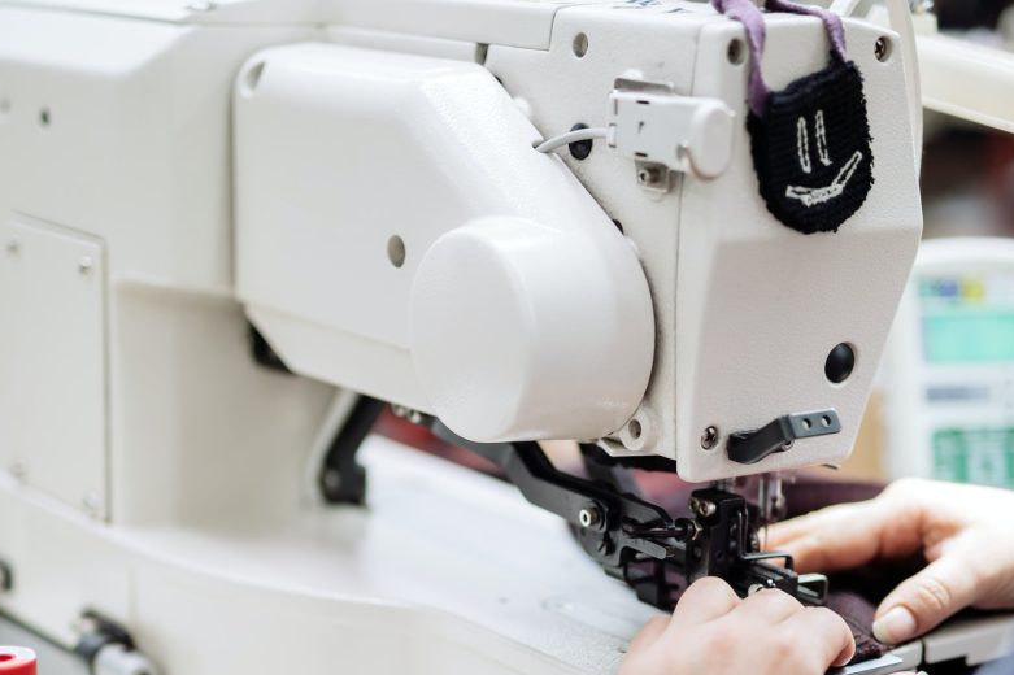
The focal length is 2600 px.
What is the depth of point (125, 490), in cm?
135.8
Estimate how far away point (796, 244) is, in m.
1.111
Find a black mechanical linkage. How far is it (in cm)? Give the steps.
Location: (648, 530)
Edge pixels: (425, 422), (823, 597)
Apparent size = sqrt((823 - 425)^2 + (597 - 422)^2) = 435 px
Real size: about 20.2 cm
Distance = focal length * real size / apparent size = 2600 * 20.2 / 435 = 120.7 cm
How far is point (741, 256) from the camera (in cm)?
110.0
